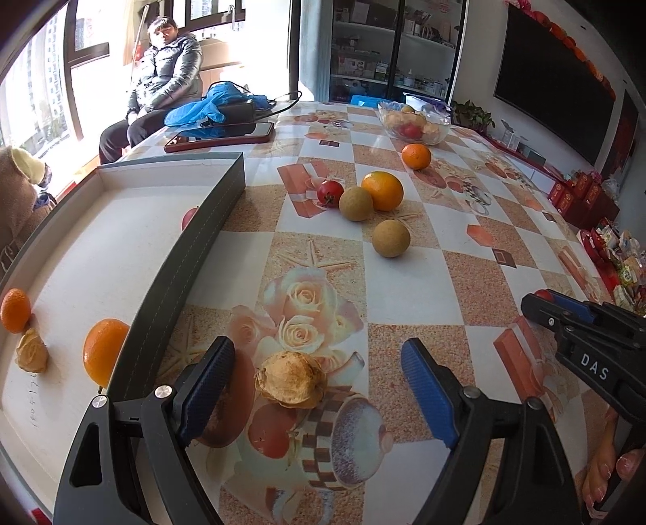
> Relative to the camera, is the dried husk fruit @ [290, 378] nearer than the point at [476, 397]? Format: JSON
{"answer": false}
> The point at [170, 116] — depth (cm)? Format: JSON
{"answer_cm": 33.4}
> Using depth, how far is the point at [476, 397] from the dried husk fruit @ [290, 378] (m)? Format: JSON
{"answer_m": 0.069}
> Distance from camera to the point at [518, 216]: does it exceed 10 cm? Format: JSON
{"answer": true}
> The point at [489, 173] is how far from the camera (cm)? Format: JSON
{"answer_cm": 30.9}
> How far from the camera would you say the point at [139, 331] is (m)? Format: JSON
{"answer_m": 0.090}
